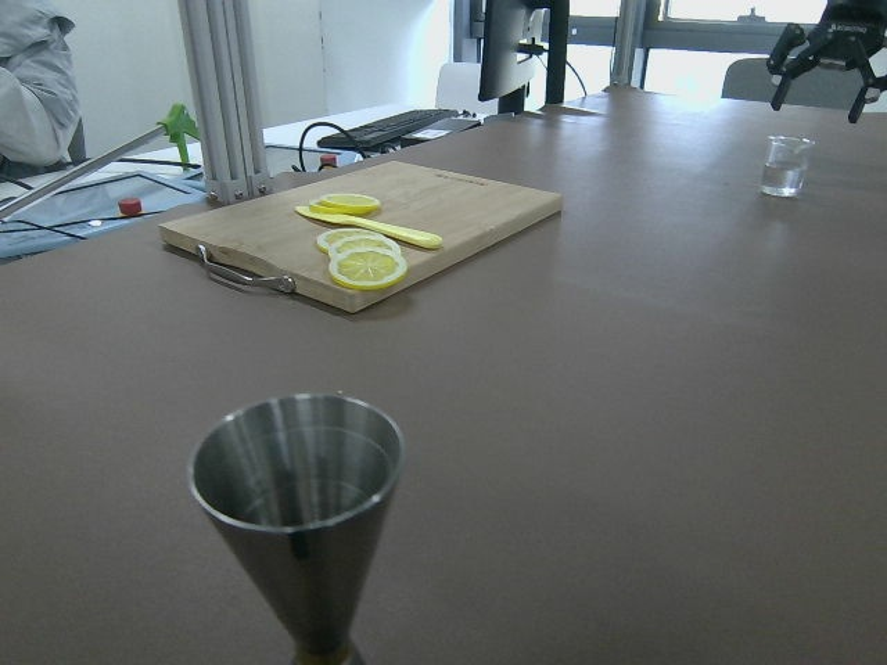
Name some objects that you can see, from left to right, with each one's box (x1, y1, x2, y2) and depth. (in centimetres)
red bottle cap: [118, 198, 143, 216], 86.7 cm
wooden cutting board: [159, 161, 561, 313], 55.4 cm
yellow knife: [295, 205, 442, 249], 53.2 cm
lemon slice: [310, 193, 381, 216], 60.6 cm
lemon slice: [316, 227, 384, 254], 53.3 cm
lemon slice: [328, 248, 407, 291], 47.9 cm
lemon slice: [328, 234, 402, 256], 52.3 cm
computer monitor: [478, 0, 570, 114], 125.1 cm
clear glass cup: [761, 136, 815, 197], 74.8 cm

